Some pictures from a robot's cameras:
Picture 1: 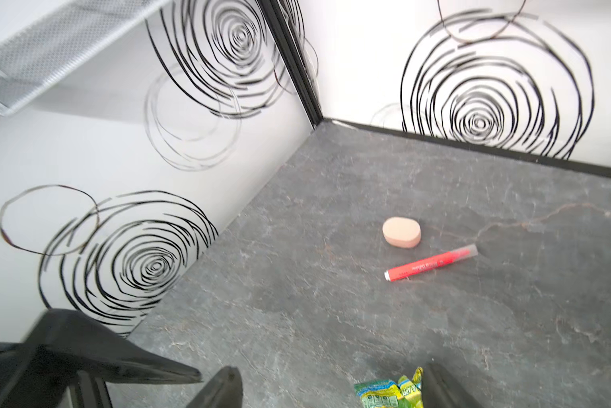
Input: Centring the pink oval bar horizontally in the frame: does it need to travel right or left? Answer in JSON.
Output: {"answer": "left"}
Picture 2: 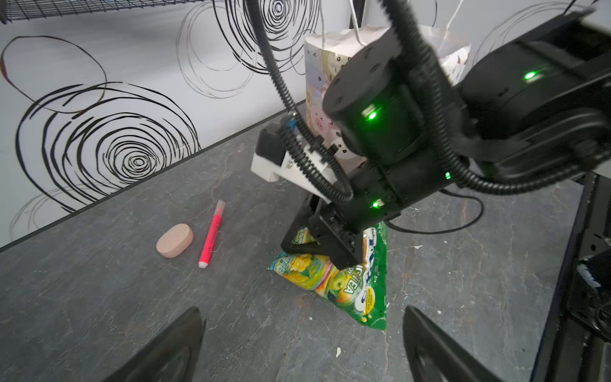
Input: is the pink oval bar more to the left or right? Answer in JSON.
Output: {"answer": "left"}
